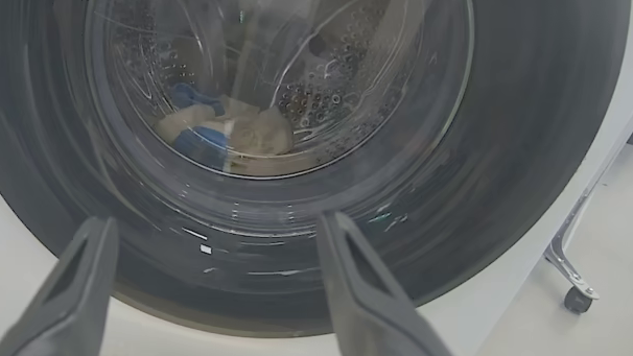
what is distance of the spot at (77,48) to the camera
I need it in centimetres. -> 31.1 cm
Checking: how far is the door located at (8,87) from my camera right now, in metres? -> 0.297 m
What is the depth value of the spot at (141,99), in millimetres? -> 349 mm
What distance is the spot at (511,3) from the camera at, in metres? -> 0.364 m
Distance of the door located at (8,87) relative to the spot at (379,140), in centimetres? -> 27.0 cm
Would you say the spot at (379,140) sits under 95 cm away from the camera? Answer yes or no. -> Yes
